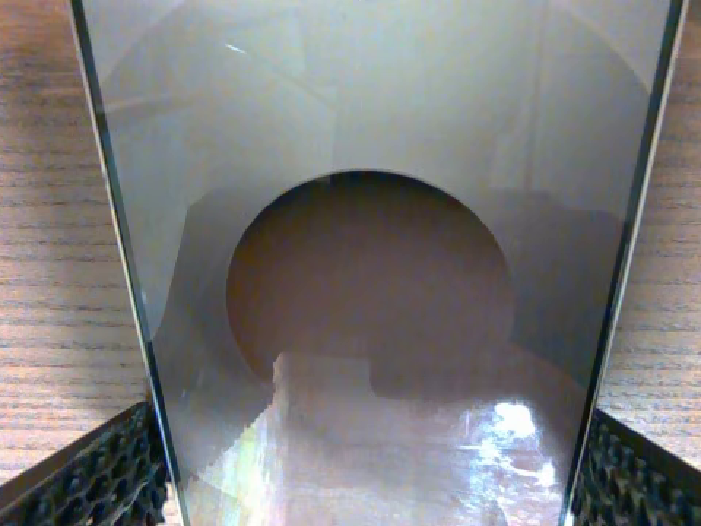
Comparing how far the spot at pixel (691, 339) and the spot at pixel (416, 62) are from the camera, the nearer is the spot at pixel (416, 62).
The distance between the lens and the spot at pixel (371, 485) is 9.3 cm.
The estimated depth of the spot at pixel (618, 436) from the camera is 7.5 cm.
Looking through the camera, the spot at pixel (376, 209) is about 7.3 cm away.
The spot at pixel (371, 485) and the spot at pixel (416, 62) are 7.7 cm apart.
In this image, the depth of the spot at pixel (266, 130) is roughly 6.9 cm.
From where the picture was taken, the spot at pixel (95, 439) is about 7.9 cm away.
